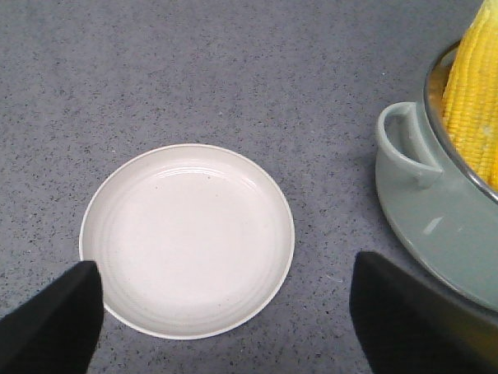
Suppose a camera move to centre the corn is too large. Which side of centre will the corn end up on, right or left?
left
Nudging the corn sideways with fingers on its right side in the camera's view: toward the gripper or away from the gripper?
toward the gripper
